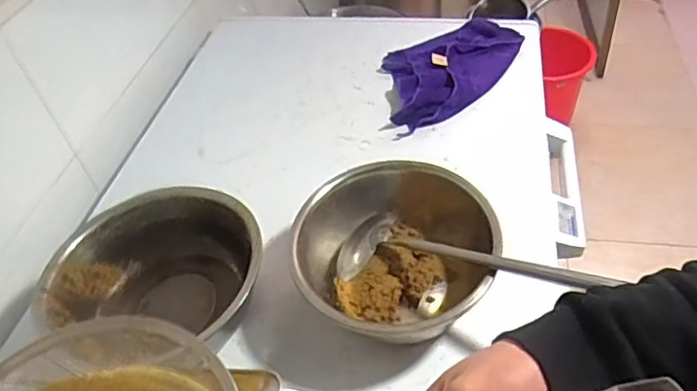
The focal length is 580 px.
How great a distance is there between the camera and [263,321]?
877mm

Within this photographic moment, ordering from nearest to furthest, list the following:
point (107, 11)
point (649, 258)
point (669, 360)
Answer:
point (669, 360) < point (107, 11) < point (649, 258)

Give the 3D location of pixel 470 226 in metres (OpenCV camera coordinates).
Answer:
(0.211, 0.052, 0.993)

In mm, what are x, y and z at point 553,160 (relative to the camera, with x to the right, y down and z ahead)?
(411, -69, 1131)

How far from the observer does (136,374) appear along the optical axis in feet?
1.580

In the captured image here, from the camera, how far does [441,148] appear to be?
1124mm

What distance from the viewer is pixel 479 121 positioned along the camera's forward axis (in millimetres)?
1151

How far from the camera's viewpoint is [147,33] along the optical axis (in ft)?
5.249

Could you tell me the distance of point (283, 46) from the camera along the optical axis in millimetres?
1347

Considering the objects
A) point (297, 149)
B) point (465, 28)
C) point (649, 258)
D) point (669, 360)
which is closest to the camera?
point (669, 360)

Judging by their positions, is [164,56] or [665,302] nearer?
[665,302]

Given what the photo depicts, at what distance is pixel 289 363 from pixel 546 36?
1.530 metres

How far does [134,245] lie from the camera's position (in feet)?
3.156

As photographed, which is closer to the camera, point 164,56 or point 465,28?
point 465,28

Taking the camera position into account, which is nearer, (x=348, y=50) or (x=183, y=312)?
(x=183, y=312)

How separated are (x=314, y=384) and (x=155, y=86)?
110.0 centimetres

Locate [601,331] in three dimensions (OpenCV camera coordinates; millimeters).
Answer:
(161, 86, 366)

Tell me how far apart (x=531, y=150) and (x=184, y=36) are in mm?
1019

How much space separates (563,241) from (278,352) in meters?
0.491

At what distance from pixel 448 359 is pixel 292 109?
0.679 m

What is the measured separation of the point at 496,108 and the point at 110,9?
3.417 feet

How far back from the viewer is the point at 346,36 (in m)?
1.378

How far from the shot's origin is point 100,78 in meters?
1.590
